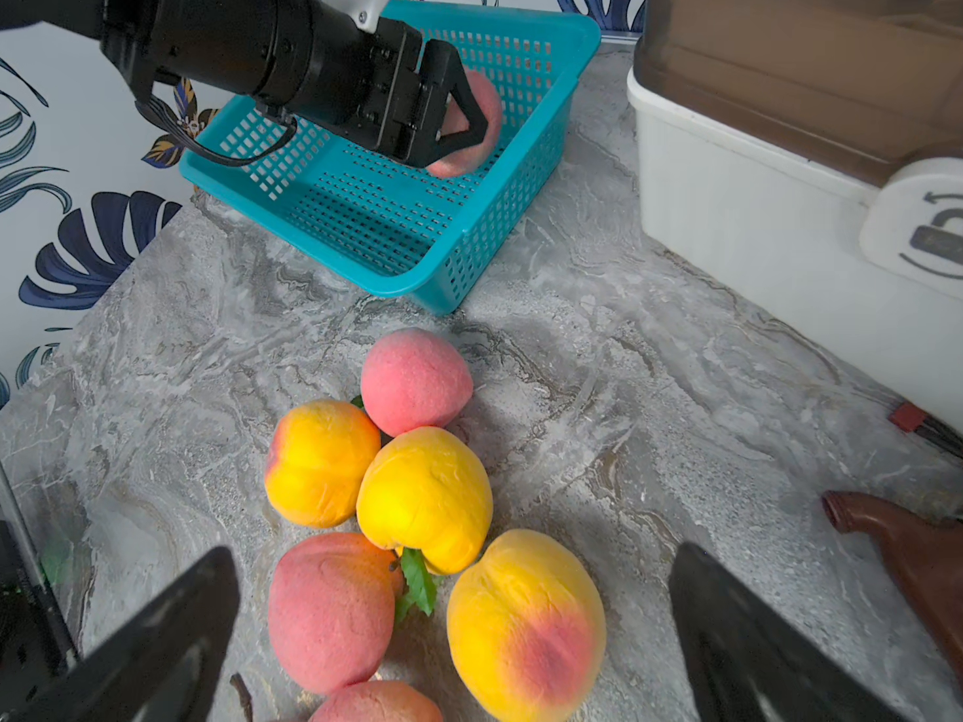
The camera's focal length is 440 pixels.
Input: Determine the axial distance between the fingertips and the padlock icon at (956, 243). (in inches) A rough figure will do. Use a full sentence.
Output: To be level with the padlock icon at (956, 243), the gripper must still advance 4 in.
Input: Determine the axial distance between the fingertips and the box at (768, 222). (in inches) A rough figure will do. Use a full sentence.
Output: To be level with the box at (768, 222), the gripper must still advance 7 in.
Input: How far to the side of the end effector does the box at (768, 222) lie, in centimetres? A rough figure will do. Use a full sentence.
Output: The sideways correction needed to align the end effector with the box at (768, 222) is 16 cm right.
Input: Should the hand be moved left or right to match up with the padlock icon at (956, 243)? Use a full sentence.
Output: The side of the gripper that the padlock icon at (956, 243) is on is the right.
